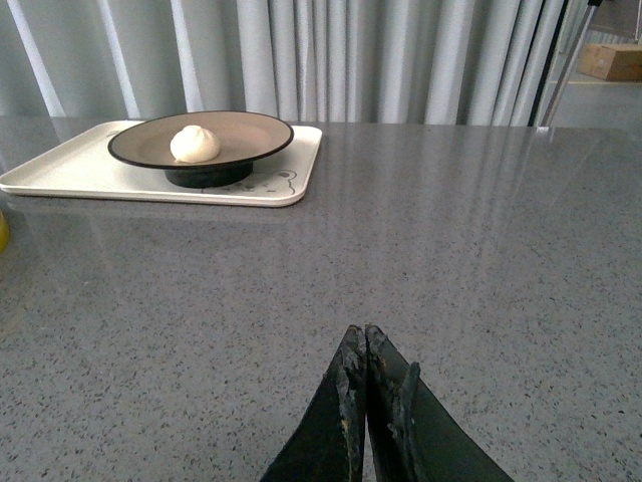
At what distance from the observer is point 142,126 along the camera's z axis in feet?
1.806

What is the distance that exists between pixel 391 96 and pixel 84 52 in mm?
569

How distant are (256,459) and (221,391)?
1.99 inches

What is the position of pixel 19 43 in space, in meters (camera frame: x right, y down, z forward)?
(-0.540, -0.361, 0.708)

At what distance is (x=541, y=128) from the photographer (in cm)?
71.2

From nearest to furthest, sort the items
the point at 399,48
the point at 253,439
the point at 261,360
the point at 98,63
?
the point at 253,439, the point at 261,360, the point at 399,48, the point at 98,63

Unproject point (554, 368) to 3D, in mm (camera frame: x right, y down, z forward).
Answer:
(151, 79, 258)

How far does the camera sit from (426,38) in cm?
67.5

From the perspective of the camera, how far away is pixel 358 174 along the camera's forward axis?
0.534 metres

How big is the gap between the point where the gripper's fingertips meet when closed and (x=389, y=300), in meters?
0.221

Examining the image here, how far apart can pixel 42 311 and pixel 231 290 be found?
0.470 ft

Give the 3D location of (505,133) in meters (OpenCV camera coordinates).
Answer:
(0.320, -0.196, 0.691)

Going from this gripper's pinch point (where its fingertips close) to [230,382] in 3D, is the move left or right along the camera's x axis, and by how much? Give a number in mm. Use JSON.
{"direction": "left", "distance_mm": 65}

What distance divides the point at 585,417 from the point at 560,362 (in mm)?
41

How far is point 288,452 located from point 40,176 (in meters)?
0.589

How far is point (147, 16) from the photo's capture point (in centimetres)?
67.6

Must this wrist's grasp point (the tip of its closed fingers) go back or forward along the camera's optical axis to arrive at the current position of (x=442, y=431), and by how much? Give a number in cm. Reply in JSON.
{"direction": "back", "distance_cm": 3.6}

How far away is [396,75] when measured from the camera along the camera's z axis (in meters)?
0.692

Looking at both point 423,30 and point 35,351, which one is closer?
point 35,351

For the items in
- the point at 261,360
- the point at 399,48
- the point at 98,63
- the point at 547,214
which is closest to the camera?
the point at 261,360

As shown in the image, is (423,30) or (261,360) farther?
(423,30)

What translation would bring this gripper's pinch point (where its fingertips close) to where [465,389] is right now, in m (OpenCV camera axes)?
(0.081, 0.066, 0.144)

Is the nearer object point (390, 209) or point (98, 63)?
point (390, 209)

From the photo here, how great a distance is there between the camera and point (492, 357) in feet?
0.871

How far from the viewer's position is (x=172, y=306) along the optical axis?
1.012 feet

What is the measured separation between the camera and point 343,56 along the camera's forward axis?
0.668 metres

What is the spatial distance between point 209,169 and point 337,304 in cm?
21.1
